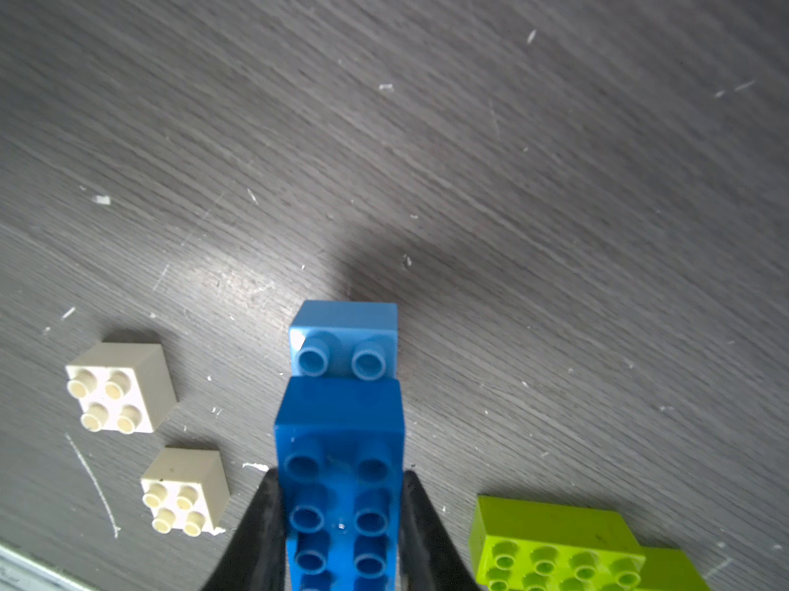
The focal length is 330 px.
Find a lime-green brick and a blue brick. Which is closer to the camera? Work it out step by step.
Lime-green brick: pixel (539, 546), depth ≈ 13.9 cm
Blue brick: pixel (338, 423), depth ≈ 7.5 cm
Depths: 7.5 < 13.9
Closer: blue brick
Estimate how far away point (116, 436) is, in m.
0.174
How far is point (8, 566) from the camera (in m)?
0.233
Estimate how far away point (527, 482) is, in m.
0.151
